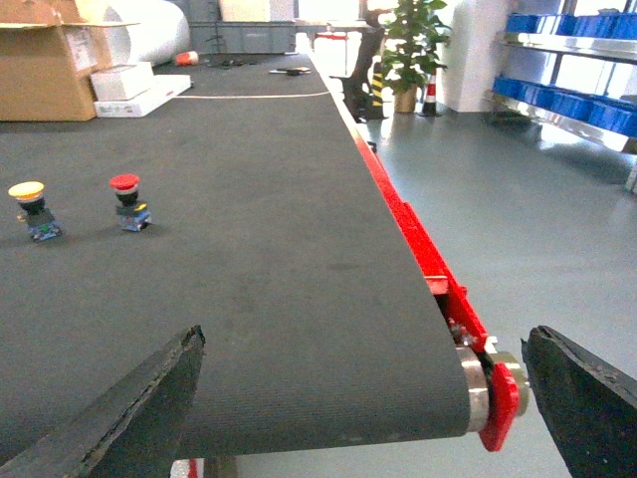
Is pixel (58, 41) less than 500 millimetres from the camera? no
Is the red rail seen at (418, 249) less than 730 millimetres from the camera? yes
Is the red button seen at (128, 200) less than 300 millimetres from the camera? no
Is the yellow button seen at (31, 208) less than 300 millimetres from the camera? no
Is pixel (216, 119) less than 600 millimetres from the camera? no
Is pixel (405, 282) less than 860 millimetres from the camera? yes
